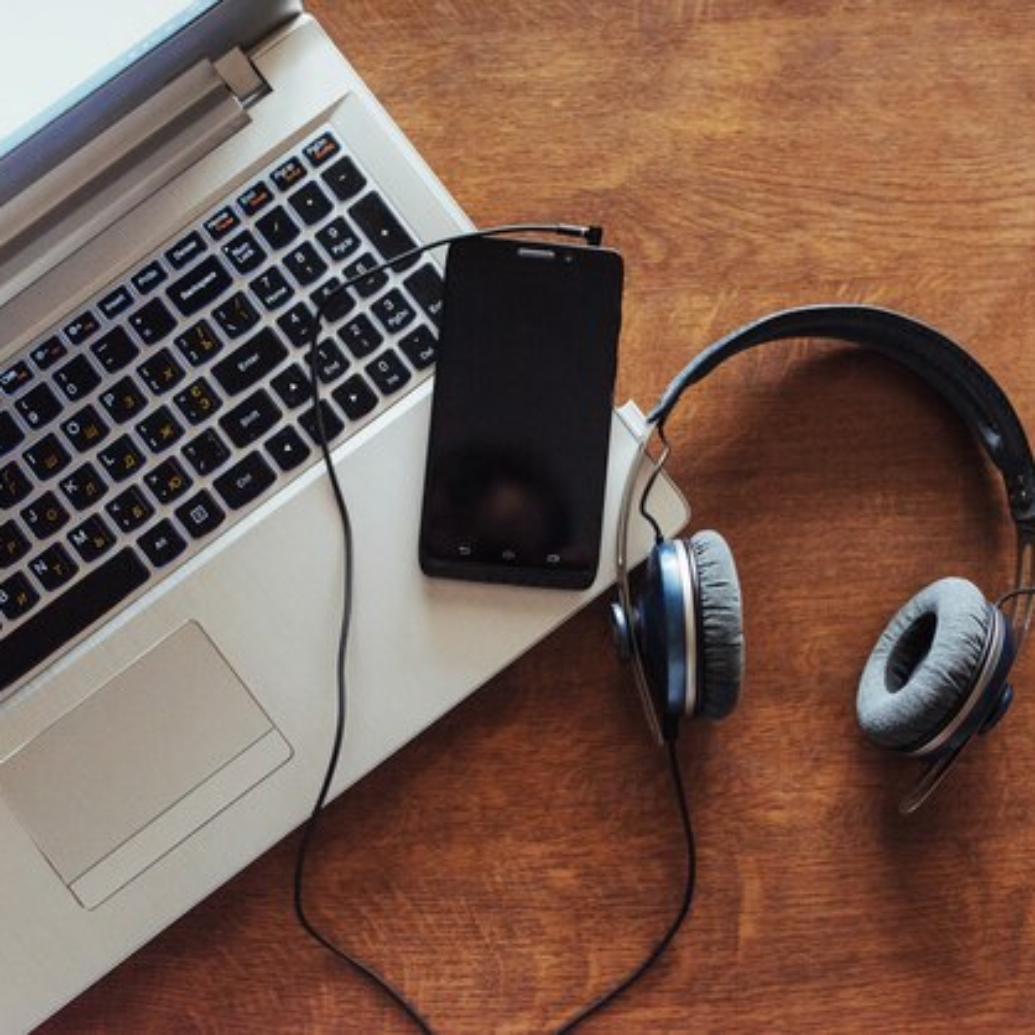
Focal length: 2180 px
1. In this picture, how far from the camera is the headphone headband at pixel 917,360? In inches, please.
roughly 37.3 in
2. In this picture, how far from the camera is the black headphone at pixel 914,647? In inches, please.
roughly 37.1 in
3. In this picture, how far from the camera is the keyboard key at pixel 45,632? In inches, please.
roughly 35.6 in
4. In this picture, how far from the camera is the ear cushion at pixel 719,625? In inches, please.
roughly 35.1 in
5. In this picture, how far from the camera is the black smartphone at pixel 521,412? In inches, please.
roughly 36.3 in
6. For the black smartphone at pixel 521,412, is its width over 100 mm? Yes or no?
no
